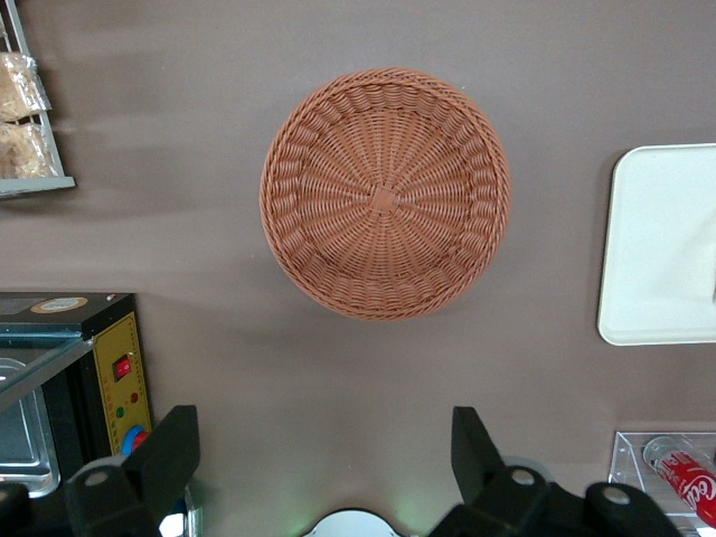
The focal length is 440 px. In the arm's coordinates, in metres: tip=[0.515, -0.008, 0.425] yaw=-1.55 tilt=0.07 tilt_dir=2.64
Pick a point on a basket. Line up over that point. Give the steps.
Basket: pixel (385, 192)
Where the gripper would land: (361, 242)
Gap right in the picture ≈ 0.031 m
Gap up in the picture ≈ 0.063 m
Picture right, in the arm's axes = (cos(yaw), sin(yaw)) = (cos(-1.55), sin(-1.55)) = (0.021, -1.000)
Picture up, in the arm's axes = (-sin(yaw), cos(yaw)) = (1.000, 0.021)
Move = gap right * picture right + gap up * picture up = 0.031 * (0.021, -1.000) + 0.063 * (1.000, 0.021) = (0.064, -0.030) m
Goal = tip + move = (0.515, -0.008) + (0.064, -0.030) = (0.579, -0.038) m
Distance to move = sqrt(0.064^2 + (-0.030)^2) = 0.071 m
Lined up before the move (within 0.02 m)? 0.071 >= 0.02, so no
